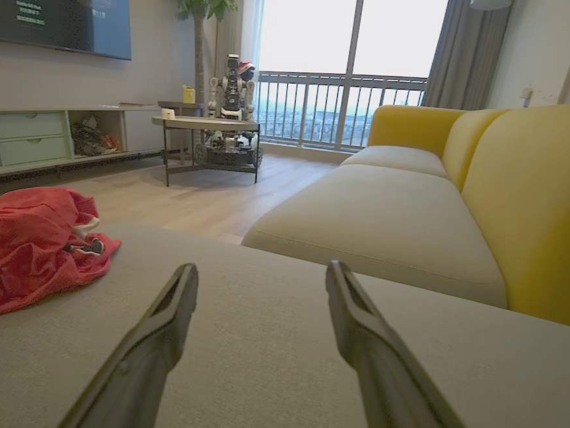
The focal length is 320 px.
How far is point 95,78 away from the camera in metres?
2.570

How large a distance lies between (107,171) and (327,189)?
2.266m

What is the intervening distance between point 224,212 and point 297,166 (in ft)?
5.872

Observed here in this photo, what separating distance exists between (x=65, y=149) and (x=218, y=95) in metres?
1.490

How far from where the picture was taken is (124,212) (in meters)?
1.715

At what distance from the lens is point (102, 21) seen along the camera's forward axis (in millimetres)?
2502

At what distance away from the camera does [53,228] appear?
349 millimetres

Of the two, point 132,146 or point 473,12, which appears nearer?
point 132,146

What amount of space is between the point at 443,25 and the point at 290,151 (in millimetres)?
1958

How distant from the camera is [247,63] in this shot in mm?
3278

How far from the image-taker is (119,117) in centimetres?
250.4

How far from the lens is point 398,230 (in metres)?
0.761

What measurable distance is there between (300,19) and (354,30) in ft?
2.151

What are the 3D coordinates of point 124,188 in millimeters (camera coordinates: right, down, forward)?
(-1124, -179, 2176)

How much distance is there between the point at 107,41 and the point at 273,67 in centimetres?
212.1

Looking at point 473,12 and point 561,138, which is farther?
point 473,12

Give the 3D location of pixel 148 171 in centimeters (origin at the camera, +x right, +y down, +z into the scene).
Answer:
(-118.7, -37.4, 274.6)

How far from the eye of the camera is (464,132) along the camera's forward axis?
6.183 feet

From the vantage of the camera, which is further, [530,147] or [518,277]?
[530,147]

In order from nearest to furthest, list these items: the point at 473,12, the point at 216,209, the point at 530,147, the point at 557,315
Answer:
1. the point at 557,315
2. the point at 530,147
3. the point at 216,209
4. the point at 473,12

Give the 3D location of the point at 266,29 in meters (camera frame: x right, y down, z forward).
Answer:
(-0.240, -2.254, 4.126)

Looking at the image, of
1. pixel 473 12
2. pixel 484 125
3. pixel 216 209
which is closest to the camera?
pixel 484 125

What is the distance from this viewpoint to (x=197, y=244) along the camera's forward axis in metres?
0.545
